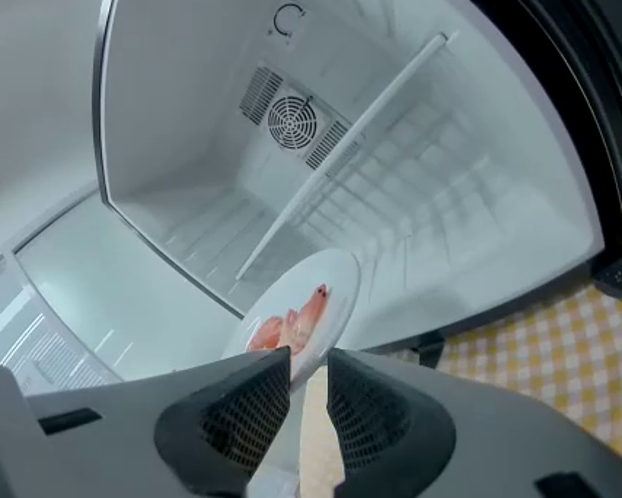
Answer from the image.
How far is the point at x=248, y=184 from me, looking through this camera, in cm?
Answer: 41.5 centimetres from the camera.
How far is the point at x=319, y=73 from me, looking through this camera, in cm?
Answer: 25.4 centimetres from the camera.
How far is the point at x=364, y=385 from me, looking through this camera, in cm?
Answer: 8.2 centimetres from the camera.
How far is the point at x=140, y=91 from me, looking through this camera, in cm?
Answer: 17.9 centimetres from the camera.
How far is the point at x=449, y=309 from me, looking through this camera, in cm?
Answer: 18.3 centimetres from the camera.
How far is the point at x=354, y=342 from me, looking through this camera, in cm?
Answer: 27.3 centimetres from the camera.
